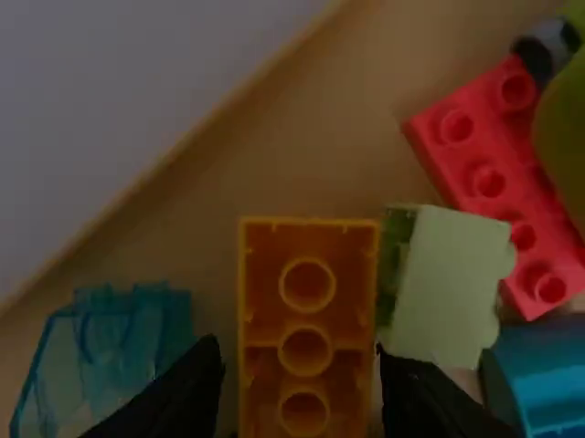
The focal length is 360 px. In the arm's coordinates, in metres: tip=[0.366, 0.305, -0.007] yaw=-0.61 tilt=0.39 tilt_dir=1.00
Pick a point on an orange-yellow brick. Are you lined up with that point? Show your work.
Orange-yellow brick: at (308, 315)
Where the gripper would land: (302, 351)
Offset right in the picture ≈ 0.001 m
Offset up in the picture ≈ 0.014 m
Picture right, in the arm's axes = (cos(yaw), sin(yaw)) = (cos(-0.61), sin(-0.61)) = (0.820, -0.573)
Picture up, in the arm's axes = (-sin(yaw), cos(yaw)) = (0.573, 0.820)
Move = offset right × picture right + offset up × picture up = 0.001 × (0.820, -0.573) + 0.014 × (0.573, 0.820) = (0.009, 0.011) m
Goal = tip + move = (0.366, 0.305) + (0.009, 0.011) = (0.375, 0.316) m
Length of the move = √(0.009² + 0.011²) = 0.014 m
Lined up (within 0.02 m)? 0.014 < 0.02, so yes
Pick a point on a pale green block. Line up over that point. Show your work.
Pale green block: at (448, 284)
Where the gripper would land: (302, 351)
Offset right in the picture ≈ 0.031 m
Offset up in the picture ≈ 0.023 m
Picture right, in the arm's axes = (cos(yaw), sin(yaw)) = (cos(-0.61), sin(-0.61)) = (0.820, -0.573)
Picture up, in the arm's axes = (-sin(yaw), cos(yaw)) = (0.573, 0.820)
Move = offset right × picture right + offset up × picture up = 0.031 × (0.820, -0.573) + 0.023 × (0.573, 0.820) = (0.039, 0.001) m
Goal = tip + move = (0.366, 0.305) + (0.039, 0.001) = (0.405, 0.306) m
Length of the move = √(0.039² + 0.001²) = 0.039 m
Lined up before moving (within 0.02 m)? 0.039 ≥ 0.02, so no
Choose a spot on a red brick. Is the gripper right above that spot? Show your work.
Red brick: at (489, 178)
Where the gripper would land: (302, 351)
Offset right in the picture ≈ 0.049 m
Offset up in the picture ≈ 0.047 m
Picture right, in the arm's axes = (cos(yaw), sin(yaw)) = (cos(-0.61), sin(-0.61)) = (0.820, -0.573)
Picture up, in the arm's axes = (-sin(yaw), cos(yaw)) = (0.573, 0.820)
Move = offset right × picture right + offset up × picture up = 0.049 × (0.820, -0.573) + 0.047 × (0.573, 0.820) = (0.067, 0.010) m
Goal = tip + move = (0.366, 0.305) + (0.067, 0.010) = (0.433, 0.315) m
Length of the move = √(0.067² + 0.010²) = 0.068 m
Lined up (within 0.02 m)? 0.068 ≥ 0.02, so no
